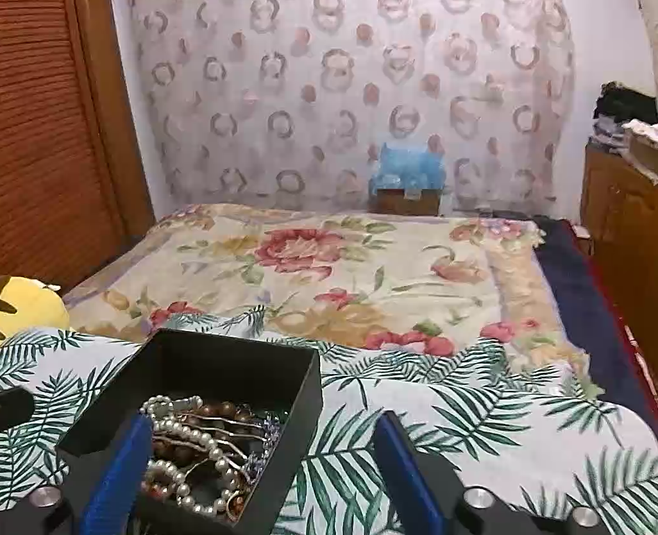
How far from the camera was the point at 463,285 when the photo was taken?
0.95m

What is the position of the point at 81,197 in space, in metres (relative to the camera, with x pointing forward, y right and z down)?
(1.077, -0.775, -0.251)

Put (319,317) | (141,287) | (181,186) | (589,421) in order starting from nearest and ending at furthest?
(589,421) < (319,317) < (141,287) < (181,186)

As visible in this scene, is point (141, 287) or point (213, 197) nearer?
point (141, 287)

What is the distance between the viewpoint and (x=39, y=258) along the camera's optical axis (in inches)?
35.75

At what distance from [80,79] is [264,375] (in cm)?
127.2

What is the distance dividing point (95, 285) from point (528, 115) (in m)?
1.97

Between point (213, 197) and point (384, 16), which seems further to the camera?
point (213, 197)

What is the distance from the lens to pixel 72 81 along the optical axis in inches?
38.48

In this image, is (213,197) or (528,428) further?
(213,197)

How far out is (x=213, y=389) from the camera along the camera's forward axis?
27.4 centimetres

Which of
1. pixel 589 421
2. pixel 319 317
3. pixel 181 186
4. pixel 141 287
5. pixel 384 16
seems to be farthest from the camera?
pixel 181 186

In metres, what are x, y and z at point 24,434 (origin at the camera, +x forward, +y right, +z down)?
(0.239, -0.257, 0.137)

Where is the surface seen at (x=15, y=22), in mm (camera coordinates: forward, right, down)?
(701, -833, -763)

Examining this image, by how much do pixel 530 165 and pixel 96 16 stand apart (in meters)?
2.36

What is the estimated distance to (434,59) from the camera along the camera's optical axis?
1705 mm

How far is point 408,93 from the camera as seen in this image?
181.9 centimetres

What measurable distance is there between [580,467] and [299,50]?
2018 mm

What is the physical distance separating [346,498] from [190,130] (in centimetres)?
220.2

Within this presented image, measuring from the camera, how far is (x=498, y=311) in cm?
84.3

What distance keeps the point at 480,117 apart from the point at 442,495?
2.02m

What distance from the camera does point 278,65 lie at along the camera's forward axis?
182.7 centimetres

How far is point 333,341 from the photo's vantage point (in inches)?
30.16
